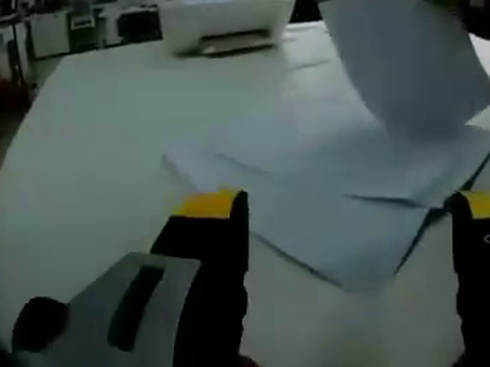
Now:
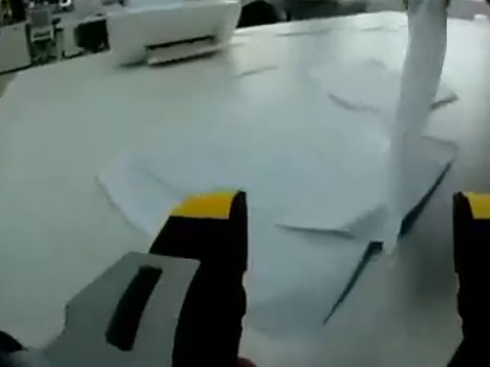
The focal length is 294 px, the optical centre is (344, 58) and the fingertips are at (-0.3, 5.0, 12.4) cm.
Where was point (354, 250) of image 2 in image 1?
[415, 217]
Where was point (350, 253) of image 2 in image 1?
[412, 219]
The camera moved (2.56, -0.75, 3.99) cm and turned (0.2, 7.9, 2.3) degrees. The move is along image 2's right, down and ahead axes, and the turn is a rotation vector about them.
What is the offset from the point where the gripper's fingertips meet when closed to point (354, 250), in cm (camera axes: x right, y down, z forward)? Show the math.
In image 1: (415, 217)
Lens distortion: too large to triangulate
Depth ≈ 18.9 cm
Right of the camera ≈ 0.8 cm
Down from the camera ≈ 14.7 cm
Offset = (right, down, depth) − fingertips = (0.8, 14.7, 18.9) − (-0.3, 5.0, 12.4) = (1.1, 9.7, 6.5) cm
Would closing now pinch that exact spot? no
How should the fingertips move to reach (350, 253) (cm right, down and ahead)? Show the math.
In image 1: (412, 219)
Lens distortion: too large to triangulate
Depth ≈ 18.6 cm
Right of the camera ≈ 0.4 cm
Down from the camera ≈ 14.7 cm
Offset = (right, down, depth) − fingertips = (0.4, 14.7, 18.6) − (-0.3, 5.0, 12.4) = (0.7, 9.7, 6.2) cm
Would closing now pinch that exact spot? no
